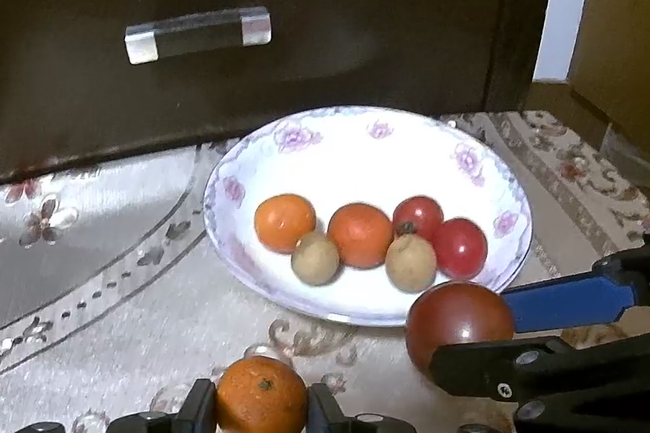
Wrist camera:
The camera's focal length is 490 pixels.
Is the small orange at 362,233 too broad to fit between fingers with a 59 mm opening?
no
In the image, is the flowered plate at 336,155 down or up with respect to the small orange at 362,233?
up
